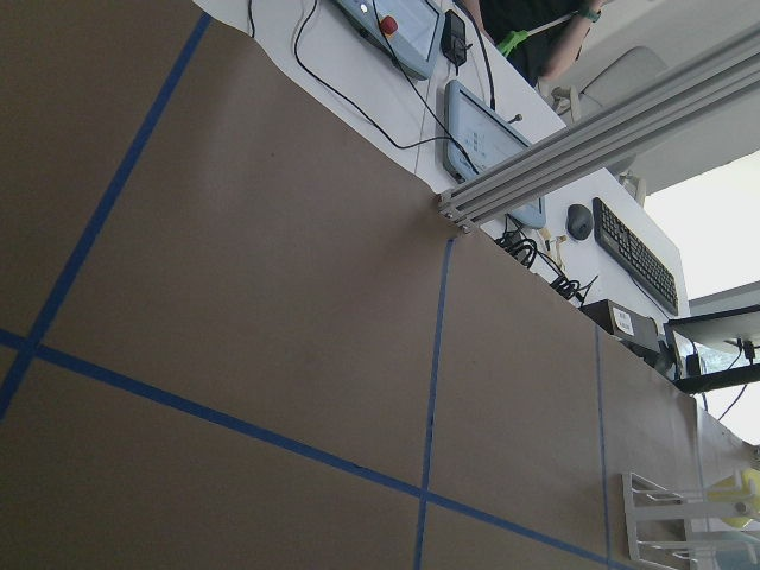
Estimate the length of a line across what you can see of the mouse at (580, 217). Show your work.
True size ≈ 8.8 cm
Edges: (580, 204), (580, 240)
Apparent size = 240 - 204 = 36 px
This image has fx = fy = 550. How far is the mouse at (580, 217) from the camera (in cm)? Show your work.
Depth = focal length × true size / apparent size = 550 × 8.8 / 36 = 134.4 cm
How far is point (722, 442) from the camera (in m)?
1.274
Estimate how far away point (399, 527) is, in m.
0.555
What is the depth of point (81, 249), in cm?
42.7
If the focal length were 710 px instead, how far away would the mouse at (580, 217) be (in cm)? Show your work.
Depth = focal length × true size / apparent size = 710 × 8.8 / 36 = 173.6 cm
